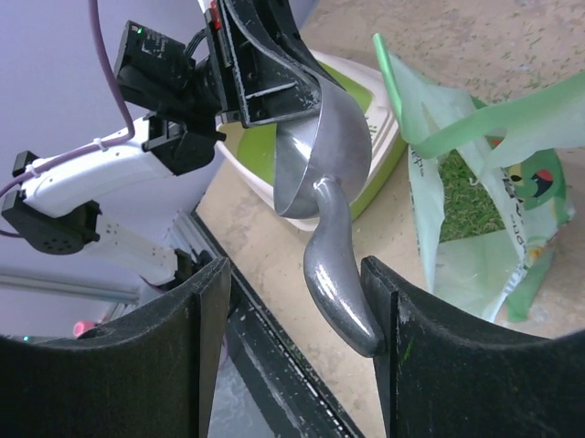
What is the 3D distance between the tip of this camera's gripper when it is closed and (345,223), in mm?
26

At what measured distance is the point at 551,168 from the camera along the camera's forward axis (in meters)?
0.377

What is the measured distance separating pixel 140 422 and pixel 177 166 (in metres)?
0.368

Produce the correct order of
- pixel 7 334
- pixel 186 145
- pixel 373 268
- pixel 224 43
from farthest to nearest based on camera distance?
pixel 7 334 > pixel 186 145 > pixel 224 43 > pixel 373 268

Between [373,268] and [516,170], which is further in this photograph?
[516,170]

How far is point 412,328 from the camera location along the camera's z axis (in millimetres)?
83

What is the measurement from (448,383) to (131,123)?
15.71 inches

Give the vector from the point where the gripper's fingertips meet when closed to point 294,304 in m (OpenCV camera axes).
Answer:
(-0.006, 0.134, 0.517)

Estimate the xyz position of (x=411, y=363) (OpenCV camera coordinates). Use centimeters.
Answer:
(2.6, 3.3, 8.3)

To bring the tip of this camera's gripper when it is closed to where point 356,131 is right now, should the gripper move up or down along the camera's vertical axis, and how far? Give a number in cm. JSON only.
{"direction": "up", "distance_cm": 6.8}

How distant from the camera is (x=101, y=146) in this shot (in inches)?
16.09

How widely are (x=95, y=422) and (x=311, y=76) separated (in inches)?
9.46

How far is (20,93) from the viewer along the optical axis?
67.9 cm

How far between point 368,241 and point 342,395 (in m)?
0.247

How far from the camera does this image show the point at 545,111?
25.8 centimetres

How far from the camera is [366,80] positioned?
21.87 inches

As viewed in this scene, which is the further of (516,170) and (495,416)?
(516,170)

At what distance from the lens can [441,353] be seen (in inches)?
2.59

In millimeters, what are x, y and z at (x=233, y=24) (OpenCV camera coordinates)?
(-50, -154, 274)

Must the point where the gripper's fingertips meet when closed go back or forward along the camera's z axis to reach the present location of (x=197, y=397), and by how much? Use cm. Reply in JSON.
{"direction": "back", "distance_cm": 5.0}

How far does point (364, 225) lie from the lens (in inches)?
24.17

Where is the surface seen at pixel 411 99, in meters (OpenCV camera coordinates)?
(0.086, -0.095, 0.270)

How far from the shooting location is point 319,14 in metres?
0.862

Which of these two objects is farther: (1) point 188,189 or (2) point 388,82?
(1) point 188,189

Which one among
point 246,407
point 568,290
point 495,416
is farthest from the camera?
point 246,407

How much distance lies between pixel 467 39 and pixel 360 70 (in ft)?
0.610

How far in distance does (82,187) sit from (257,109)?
0.888 feet
